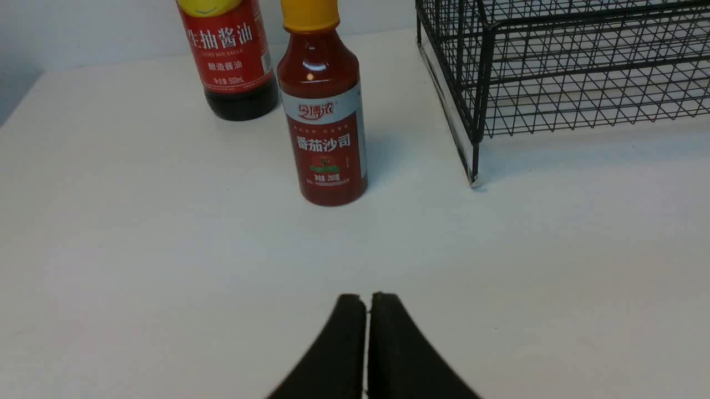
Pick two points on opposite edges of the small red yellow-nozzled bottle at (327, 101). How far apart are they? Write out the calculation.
Physical span ≈ 4.8 cm
Opposite edges: (283, 105), (361, 99)
Apparent span = sqrt((361 - 283)^2 + (105 - 99)^2) = 78 px
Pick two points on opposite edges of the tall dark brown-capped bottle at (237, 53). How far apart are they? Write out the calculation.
Physical span ≈ 6.2 cm
Opposite edges: (196, 63), (268, 47)
Apparent span = sqrt((268 - 196)^2 + (63 - 47)^2) = 74 px
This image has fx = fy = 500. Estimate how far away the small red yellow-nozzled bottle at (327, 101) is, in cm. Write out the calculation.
Depth = focal length * physical span / apparent span = 500 * 4.8 / 78 = 30.8 cm
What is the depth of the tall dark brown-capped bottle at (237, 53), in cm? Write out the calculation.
Depth = focal length * physical span / apparent span = 500 * 6.2 / 74 = 41.9 cm
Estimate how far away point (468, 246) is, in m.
0.322
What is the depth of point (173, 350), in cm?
28.0
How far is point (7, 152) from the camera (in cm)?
44.1
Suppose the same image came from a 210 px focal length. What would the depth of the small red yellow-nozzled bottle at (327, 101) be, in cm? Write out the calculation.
Depth = focal length * physical span / apparent span = 210 * 4.8 / 78 = 12.9 cm
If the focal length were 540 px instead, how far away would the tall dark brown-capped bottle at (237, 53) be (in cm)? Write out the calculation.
Depth = focal length * physical span / apparent span = 540 * 6.2 / 74 = 45.2 cm
